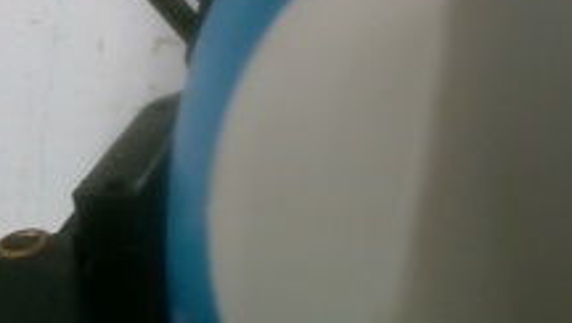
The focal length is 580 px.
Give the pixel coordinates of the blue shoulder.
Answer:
(194,191)

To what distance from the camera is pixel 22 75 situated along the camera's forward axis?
308 millimetres

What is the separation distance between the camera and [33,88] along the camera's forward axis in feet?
1.01

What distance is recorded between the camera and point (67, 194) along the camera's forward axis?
0.999ft

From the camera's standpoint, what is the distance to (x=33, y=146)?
1.007 feet

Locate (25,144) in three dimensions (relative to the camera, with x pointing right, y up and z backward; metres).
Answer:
(-0.136, 0.010, -0.307)

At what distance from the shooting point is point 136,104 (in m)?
0.30

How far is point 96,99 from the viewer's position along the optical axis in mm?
303

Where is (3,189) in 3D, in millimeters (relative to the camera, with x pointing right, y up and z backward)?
(-146, -14, -309)

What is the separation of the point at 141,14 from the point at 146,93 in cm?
4.2

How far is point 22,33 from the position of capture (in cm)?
30.8

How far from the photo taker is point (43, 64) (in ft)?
1.00
